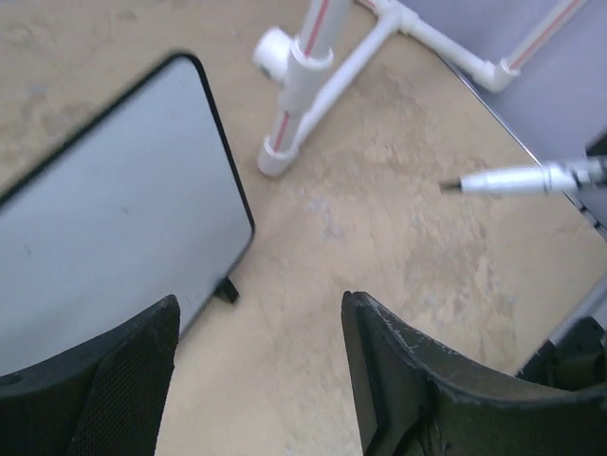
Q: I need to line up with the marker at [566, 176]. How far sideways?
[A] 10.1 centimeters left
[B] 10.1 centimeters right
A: B
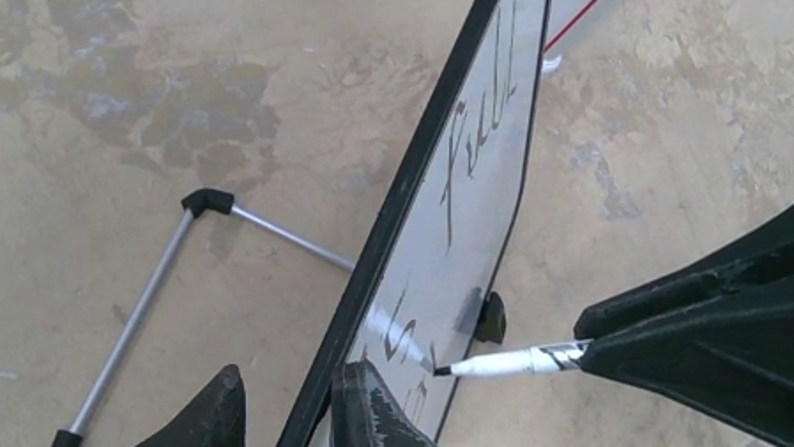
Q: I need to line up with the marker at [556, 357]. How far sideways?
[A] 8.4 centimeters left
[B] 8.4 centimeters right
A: B
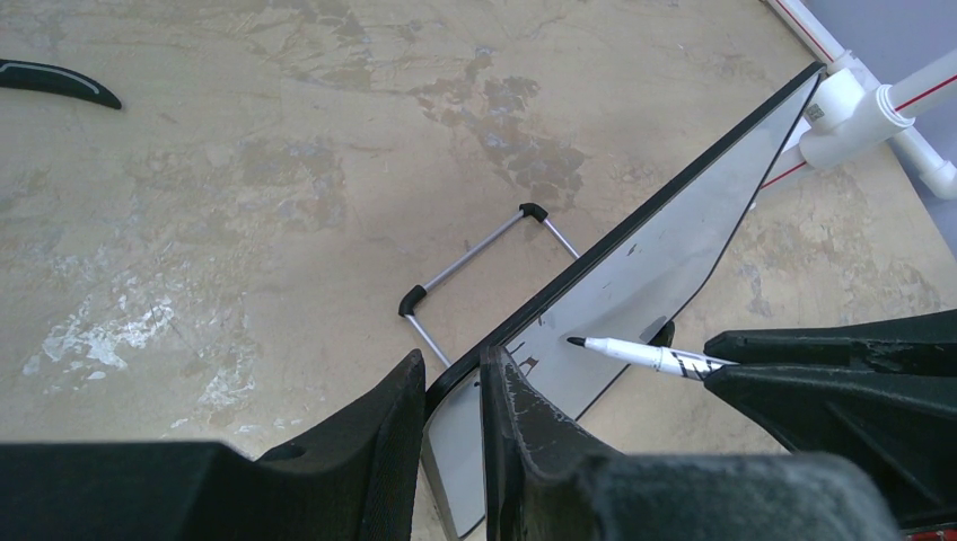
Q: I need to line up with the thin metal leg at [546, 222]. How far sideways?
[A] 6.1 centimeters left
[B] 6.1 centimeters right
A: B
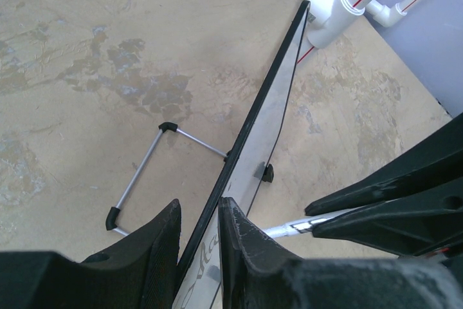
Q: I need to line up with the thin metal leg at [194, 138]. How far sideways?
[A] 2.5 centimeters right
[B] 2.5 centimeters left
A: B
